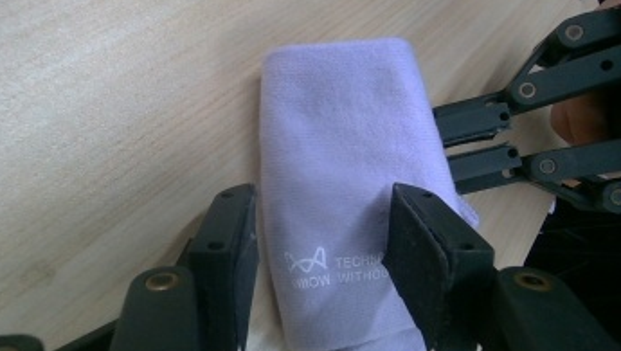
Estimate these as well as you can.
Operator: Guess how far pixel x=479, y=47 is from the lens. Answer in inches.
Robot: 8.2 in
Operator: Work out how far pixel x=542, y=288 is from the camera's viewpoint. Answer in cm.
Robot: 6.4 cm
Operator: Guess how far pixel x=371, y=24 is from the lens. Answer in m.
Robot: 0.158 m
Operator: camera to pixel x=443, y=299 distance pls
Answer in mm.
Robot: 69 mm
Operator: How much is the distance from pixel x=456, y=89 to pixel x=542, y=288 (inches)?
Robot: 5.7 in
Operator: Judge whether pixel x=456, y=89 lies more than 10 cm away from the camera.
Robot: yes
